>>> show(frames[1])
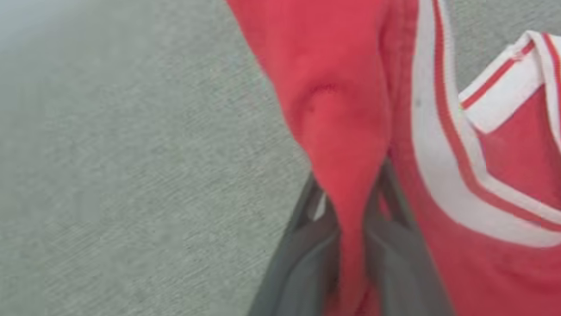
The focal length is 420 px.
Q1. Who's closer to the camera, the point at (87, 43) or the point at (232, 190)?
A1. The point at (232, 190).

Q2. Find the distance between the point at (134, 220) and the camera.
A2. 8.9 inches.

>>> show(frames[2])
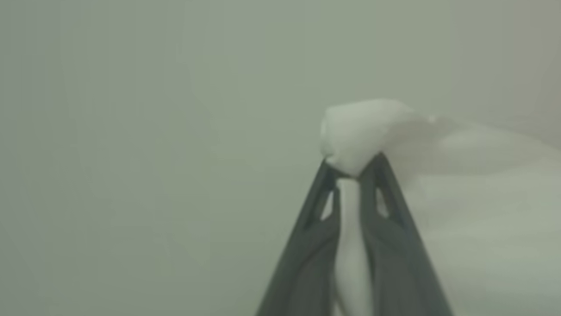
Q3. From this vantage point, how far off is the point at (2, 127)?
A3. 9.9 inches.

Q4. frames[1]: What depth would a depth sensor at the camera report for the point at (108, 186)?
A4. 9.5 inches.

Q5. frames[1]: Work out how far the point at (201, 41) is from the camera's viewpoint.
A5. 10.2 inches.

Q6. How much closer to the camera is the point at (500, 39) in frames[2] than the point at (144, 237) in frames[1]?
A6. 1.6 inches.

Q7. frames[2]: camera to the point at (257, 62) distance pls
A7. 8.3 inches.

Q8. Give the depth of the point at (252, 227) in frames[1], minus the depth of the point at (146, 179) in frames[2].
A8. -1.5 inches.

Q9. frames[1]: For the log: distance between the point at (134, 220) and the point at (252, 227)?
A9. 2.5 inches.

